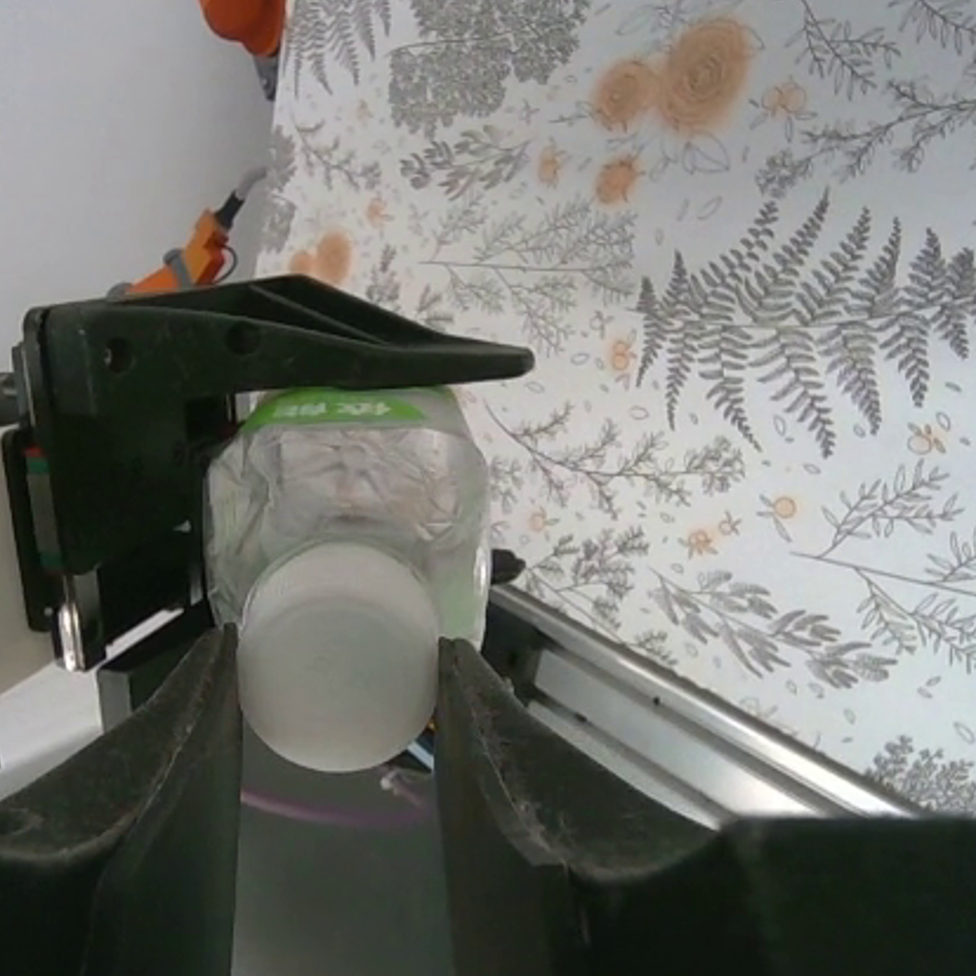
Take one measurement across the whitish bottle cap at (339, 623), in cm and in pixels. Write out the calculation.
Actual size ≈ 3.7 cm
Opposite edges: (339, 541), (339, 772)
Size in pixels = 772 - 541 = 231 px
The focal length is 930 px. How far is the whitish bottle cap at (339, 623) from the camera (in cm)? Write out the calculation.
Depth = focal length × actual size / size in pixels = 930 × 3.7 / 231 = 14.9 cm
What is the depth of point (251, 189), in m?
0.756
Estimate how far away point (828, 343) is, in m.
0.357
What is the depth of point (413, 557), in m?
0.190
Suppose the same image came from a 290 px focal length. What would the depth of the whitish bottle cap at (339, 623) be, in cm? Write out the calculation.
Depth = focal length × actual size / size in pixels = 290 × 3.7 / 231 = 4.6 cm
